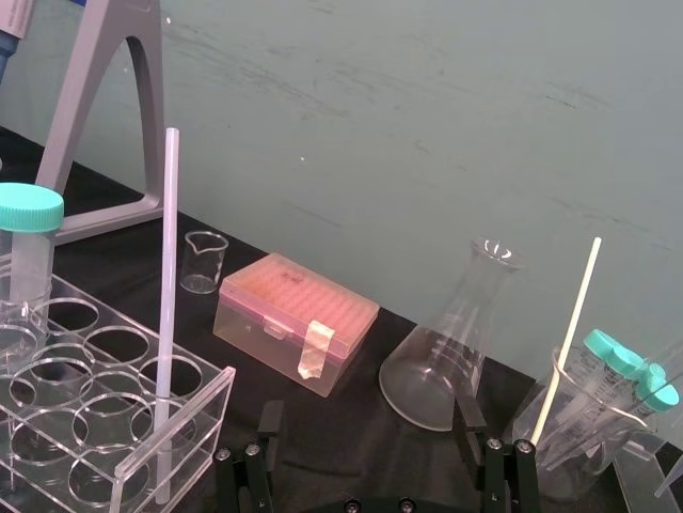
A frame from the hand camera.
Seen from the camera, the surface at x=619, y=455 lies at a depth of 0.376 m.
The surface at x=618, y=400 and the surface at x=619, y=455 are 0.129 m apart.
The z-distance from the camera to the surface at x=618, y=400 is 0.291 m.
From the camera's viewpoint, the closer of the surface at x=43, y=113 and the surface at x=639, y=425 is the surface at x=639, y=425.
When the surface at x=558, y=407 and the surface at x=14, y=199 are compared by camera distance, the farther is the surface at x=558, y=407.
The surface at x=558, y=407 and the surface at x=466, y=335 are 0.081 m apart.
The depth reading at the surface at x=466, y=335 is 0.317 m.
